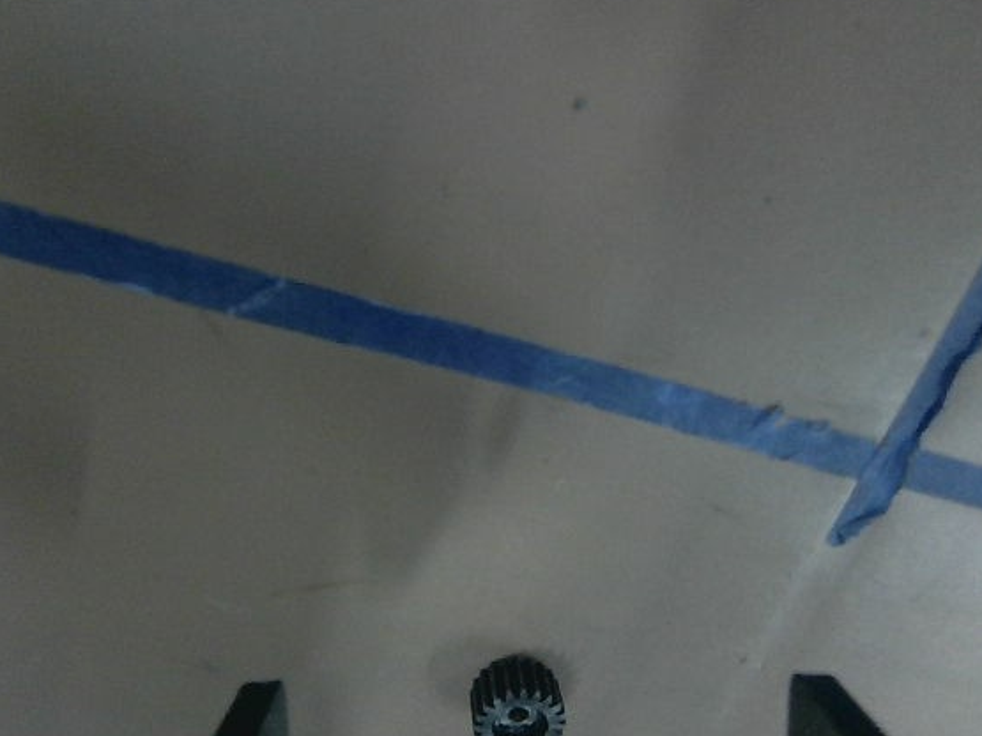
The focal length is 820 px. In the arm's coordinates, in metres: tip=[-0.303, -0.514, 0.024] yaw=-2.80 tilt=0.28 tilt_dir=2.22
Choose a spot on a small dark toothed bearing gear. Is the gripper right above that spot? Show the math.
Small dark toothed bearing gear: at (517, 697)
Spot straight below the gripper: (511, 602)
Error right in the image: about 0.001 m
Error up in the image: about -0.019 m
Image right, in the arm's axes = (cos(yaw), sin(yaw)) = (cos(-2.80), sin(-2.80)) = (-0.942, -0.335)
Image up, in the arm's axes = (-sin(yaw), cos(yaw)) = (0.335, -0.942)
Move = error right * image right + error up * image up = 0.001 * (-0.942, -0.335) + (-0.019) * (0.335, -0.942) = (-0.007, 0.018) m
Target = tip + move = (-0.303, -0.514) + (-0.007, 0.018) = (-0.310, -0.496) m
Distance to move = sqrt((-0.007)^2 + 0.018^2) = 0.019 m
Lined up (within 0.02 m)? 0.019 < 0.02, so yes
